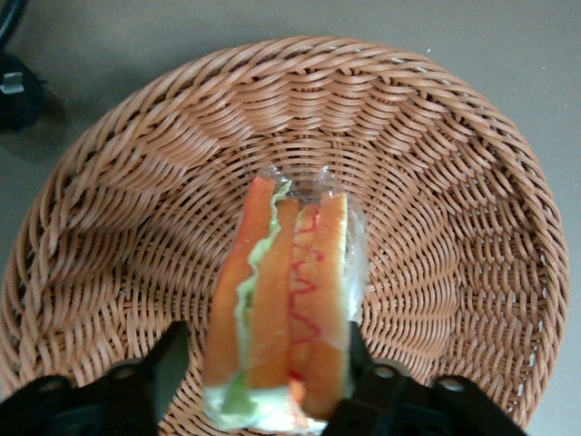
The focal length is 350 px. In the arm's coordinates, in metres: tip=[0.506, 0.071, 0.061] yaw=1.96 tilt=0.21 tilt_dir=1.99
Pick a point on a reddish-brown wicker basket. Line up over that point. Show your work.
Reddish-brown wicker basket: at (123, 240)
Spot straight below the gripper: (266, 335)
Error right in the picture: about -0.069 m
Error up in the picture: about 0.040 m
Picture right, in the arm's axes = (cos(yaw), sin(yaw)) = (cos(1.96), sin(1.96)) = (-0.379, 0.925)
Picture up, in the arm's axes = (-sin(yaw), cos(yaw)) = (-0.925, -0.379)
Move = error right * picture right + error up * picture up = -0.069 * (-0.379, 0.925) + 0.040 * (-0.925, -0.379) = (-0.011, -0.079) m
New position = tip + move = (0.506, 0.071) + (-0.011, -0.079) = (0.495, -0.008) m
Length of the move = sqrt((-0.011)^2 + (-0.079)^2) = 0.080 m
Lined up before the move (within 0.02 m)? 0.080 >= 0.02, so no
